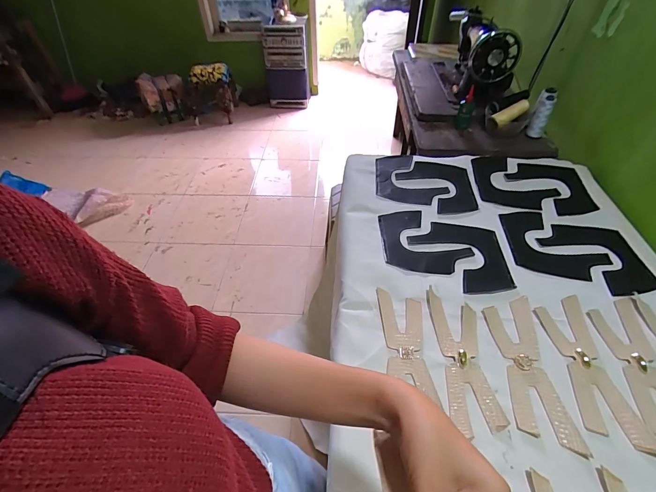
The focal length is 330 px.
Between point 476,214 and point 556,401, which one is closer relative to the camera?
point 556,401

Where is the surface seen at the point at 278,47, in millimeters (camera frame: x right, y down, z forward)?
(-351, -1395, 2318)

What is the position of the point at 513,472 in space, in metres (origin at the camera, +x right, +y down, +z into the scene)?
(0.230, 0.281, 0.409)

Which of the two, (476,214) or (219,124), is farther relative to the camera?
(219,124)

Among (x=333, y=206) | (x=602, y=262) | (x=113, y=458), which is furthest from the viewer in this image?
(x=333, y=206)

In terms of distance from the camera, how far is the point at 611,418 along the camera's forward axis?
0.444 meters

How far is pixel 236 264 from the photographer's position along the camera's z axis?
1565mm

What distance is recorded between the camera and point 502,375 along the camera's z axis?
49.0 cm

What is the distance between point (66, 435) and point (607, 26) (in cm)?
115.1

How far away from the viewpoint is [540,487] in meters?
0.398

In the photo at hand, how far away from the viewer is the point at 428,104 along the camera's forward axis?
3.536ft

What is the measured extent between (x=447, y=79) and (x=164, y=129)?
2131mm

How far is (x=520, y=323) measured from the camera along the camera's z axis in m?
0.548

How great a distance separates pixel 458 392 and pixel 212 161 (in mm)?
2047

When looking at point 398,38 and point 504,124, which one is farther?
point 398,38

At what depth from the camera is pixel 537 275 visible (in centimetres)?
61.3

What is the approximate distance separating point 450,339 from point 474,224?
0.293 m

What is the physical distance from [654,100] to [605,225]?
0.880 feet

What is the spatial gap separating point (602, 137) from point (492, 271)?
48.6 centimetres

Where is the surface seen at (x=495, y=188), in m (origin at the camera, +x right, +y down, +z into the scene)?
(0.394, -0.136, 0.779)

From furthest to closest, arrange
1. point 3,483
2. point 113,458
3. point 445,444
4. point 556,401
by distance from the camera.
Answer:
point 556,401
point 445,444
point 113,458
point 3,483

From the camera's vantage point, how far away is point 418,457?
231 millimetres

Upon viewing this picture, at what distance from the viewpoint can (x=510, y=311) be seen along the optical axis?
0.566 m
